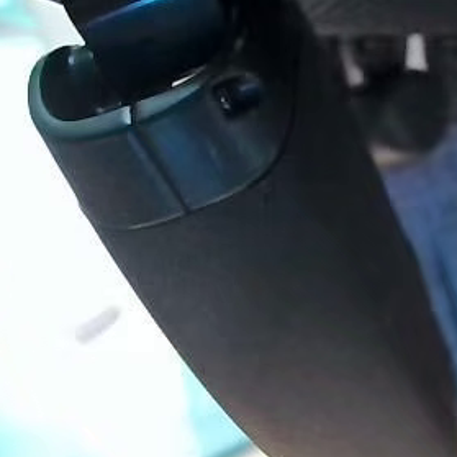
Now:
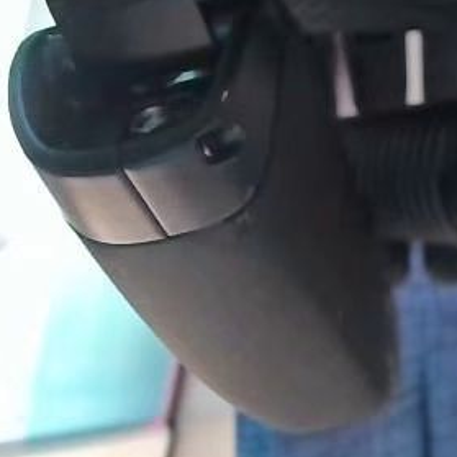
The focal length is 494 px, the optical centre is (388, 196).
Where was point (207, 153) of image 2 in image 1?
moved
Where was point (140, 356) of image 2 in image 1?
hidden
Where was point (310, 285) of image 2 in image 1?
on the gripper
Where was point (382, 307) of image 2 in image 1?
on the gripper
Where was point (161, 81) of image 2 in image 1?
on the gripper
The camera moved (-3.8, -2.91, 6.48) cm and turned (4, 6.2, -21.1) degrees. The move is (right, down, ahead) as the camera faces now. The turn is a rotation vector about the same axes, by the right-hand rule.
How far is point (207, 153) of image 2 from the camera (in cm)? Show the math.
Same point in image 1: it moved, so can't triangulate
Depth by eye ≈ 6.1 cm
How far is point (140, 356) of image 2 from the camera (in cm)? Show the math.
Same point in image 1: hidden, so can't triangulate
Depth by eye ≈ 187.2 cm
